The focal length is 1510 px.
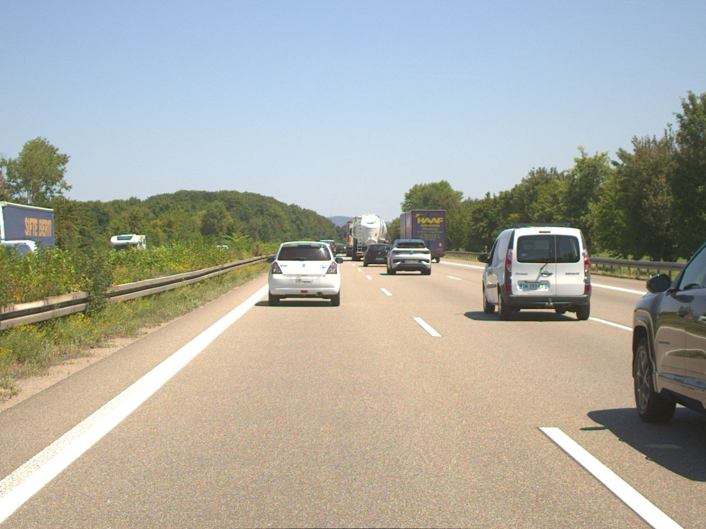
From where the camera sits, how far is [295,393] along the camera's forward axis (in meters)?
15.0

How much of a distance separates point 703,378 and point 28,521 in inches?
208

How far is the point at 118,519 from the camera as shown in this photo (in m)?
8.39

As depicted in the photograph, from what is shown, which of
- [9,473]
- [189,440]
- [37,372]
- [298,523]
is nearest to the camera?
[298,523]

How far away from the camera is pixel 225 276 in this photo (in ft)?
150

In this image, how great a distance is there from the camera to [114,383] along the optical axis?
52.4ft

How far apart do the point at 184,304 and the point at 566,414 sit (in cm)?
1943

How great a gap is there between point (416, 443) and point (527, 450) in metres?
0.92

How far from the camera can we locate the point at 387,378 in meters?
17.0

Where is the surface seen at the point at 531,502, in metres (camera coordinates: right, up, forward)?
(1.04, -1.38, 8.79)

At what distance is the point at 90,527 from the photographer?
812 centimetres

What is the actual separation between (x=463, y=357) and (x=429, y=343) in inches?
117

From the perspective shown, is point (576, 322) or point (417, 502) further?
point (576, 322)

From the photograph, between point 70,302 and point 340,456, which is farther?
point 70,302

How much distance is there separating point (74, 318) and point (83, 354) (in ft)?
7.70

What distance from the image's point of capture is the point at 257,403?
557 inches

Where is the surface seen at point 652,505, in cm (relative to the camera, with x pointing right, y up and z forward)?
(174, -140, 881)

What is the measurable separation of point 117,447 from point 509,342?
41.7ft

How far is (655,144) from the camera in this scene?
78.6 metres

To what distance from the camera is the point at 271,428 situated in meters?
12.4

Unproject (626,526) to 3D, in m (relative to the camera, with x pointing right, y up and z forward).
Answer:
(1.46, -1.39, 8.10)

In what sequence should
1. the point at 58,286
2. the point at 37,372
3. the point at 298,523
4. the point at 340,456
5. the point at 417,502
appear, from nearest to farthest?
the point at 298,523 → the point at 417,502 → the point at 340,456 → the point at 37,372 → the point at 58,286

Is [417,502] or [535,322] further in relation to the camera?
[535,322]
